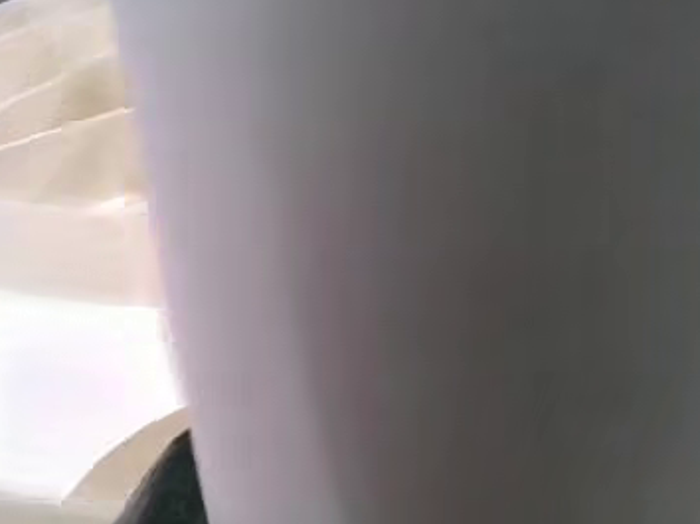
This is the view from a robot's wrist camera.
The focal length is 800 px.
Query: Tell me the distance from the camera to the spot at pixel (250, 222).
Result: Roughly 5.5 cm from the viewpoint.
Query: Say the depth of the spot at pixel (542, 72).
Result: The spot at pixel (542, 72) sits about 4.7 cm away.
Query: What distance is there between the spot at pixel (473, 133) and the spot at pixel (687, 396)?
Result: The distance is about 2.4 cm.
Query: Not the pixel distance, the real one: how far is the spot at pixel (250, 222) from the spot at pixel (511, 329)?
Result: Approximately 1.9 cm.
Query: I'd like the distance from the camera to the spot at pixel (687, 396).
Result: Roughly 5.4 cm.
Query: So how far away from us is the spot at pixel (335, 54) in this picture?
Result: The camera is 4.9 cm from the spot at pixel (335, 54).
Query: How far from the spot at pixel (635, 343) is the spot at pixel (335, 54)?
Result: It's about 2.7 cm.
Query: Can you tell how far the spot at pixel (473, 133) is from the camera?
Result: Looks like 4.9 cm.
